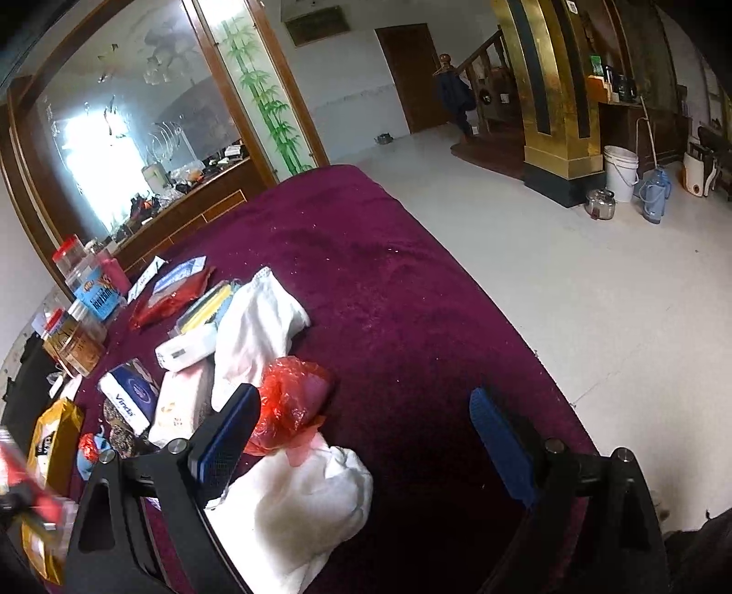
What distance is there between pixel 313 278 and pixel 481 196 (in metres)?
1.963

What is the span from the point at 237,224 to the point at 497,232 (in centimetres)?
143.1

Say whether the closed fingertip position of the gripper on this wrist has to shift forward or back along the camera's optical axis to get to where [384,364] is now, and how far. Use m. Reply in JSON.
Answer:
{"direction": "forward", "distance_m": 0.043}

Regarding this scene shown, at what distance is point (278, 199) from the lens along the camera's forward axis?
0.524 m

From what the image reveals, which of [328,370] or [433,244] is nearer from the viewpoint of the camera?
[328,370]

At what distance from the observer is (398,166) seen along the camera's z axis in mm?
2817

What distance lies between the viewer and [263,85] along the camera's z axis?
2.986ft

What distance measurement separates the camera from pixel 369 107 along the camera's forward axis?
355.0 centimetres

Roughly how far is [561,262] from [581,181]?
0.804m

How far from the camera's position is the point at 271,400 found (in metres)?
0.135

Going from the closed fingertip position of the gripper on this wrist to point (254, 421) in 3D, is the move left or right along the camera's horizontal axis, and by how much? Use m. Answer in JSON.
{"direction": "left", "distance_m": 0.045}

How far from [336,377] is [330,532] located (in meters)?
0.102

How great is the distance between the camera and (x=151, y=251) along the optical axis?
1041 millimetres

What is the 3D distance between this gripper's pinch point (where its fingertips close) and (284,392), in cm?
4.5

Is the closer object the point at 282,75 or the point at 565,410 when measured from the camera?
the point at 565,410

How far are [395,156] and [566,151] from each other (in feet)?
7.577

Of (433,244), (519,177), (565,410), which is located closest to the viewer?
(565,410)

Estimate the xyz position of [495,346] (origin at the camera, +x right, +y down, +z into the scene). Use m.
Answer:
(0.078, 0.024, 0.153)

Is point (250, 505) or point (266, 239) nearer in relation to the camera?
point (250, 505)

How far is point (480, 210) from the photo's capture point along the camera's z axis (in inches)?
66.65

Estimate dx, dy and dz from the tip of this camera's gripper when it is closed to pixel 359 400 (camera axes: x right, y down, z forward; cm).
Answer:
(-0.4, 1.9, 3.0)

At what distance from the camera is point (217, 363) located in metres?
0.171

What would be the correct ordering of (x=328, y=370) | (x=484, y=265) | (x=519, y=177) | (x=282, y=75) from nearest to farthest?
(x=328, y=370) < (x=282, y=75) < (x=484, y=265) < (x=519, y=177)

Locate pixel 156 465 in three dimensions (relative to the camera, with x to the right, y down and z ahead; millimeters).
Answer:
(-57, 43, 51)

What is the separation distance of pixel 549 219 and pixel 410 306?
1.732m

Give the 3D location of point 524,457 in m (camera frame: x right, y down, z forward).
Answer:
(0.044, 0.042, 0.061)

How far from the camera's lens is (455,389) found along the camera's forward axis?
0.470ft
